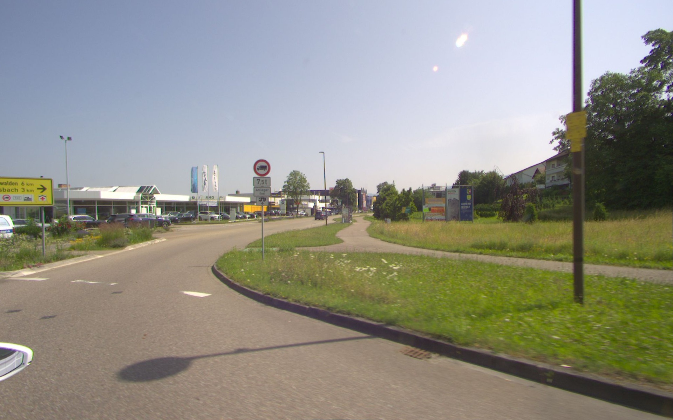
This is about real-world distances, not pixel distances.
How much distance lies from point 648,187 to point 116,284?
4929 cm

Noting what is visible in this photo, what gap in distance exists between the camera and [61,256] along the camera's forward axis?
41.9ft

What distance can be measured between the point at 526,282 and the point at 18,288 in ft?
36.8

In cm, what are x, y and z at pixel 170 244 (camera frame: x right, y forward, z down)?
(-943, 1952, 150)

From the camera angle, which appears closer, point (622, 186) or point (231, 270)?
point (231, 270)

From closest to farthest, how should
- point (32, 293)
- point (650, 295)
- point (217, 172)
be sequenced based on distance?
1. point (650, 295)
2. point (32, 293)
3. point (217, 172)

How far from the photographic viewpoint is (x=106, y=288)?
25.5 feet

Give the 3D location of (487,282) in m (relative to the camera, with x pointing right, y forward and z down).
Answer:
(3.14, 7.21, 1.34)

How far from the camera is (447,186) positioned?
130ft

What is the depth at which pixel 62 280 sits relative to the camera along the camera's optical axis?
28.8 ft

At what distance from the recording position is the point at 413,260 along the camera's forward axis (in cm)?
1059

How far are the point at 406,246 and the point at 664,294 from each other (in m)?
11.4

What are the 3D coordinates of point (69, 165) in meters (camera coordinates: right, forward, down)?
(-27.44, 35.34, -5.09)

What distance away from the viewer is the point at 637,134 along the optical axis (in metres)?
40.4

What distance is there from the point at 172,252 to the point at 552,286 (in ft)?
47.9

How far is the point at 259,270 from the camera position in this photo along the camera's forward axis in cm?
973

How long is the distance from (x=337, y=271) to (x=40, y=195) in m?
12.5

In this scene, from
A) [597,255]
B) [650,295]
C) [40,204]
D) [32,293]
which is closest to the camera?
[650,295]

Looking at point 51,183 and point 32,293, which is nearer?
point 32,293

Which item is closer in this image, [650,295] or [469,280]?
[650,295]

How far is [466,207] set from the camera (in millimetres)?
39394

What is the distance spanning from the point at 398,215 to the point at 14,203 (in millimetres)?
41995

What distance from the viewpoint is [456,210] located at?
131 feet
